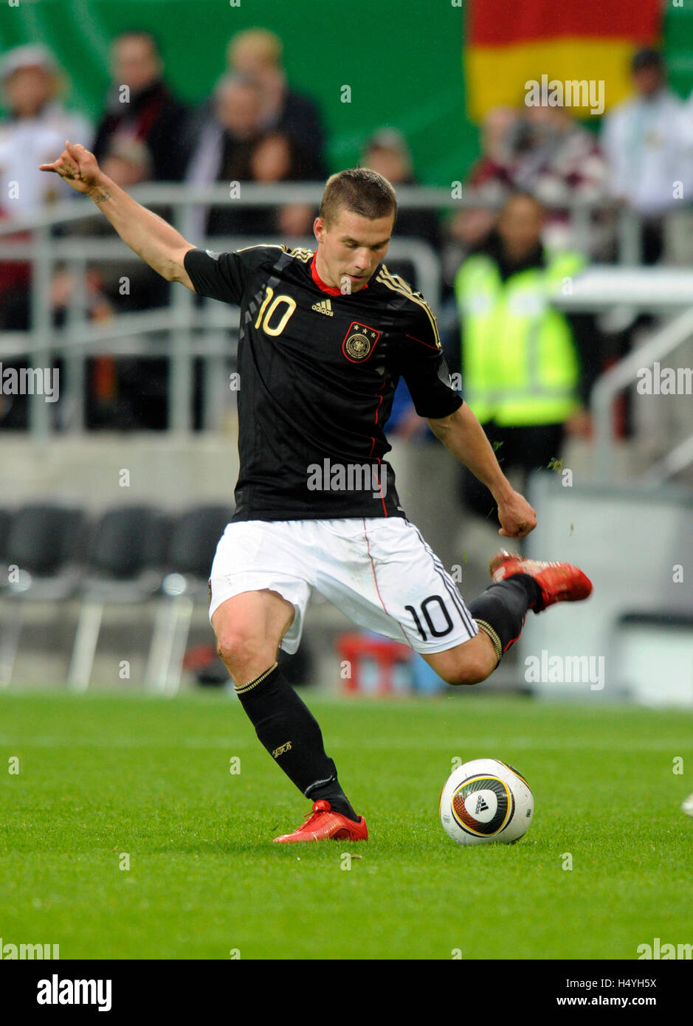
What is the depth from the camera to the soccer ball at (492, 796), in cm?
598.8
